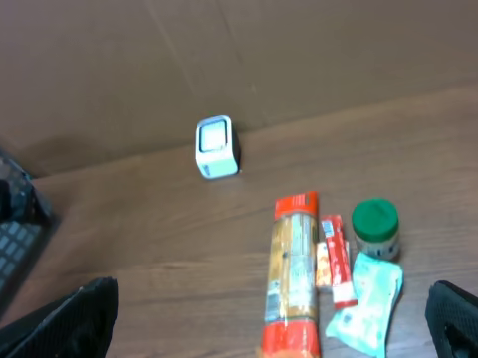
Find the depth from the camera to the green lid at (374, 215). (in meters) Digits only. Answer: 0.468
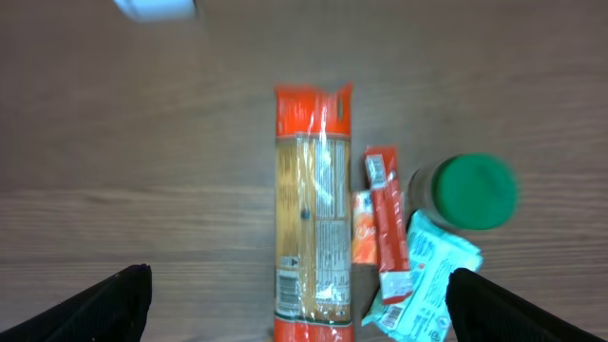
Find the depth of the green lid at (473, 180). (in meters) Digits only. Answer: 0.259
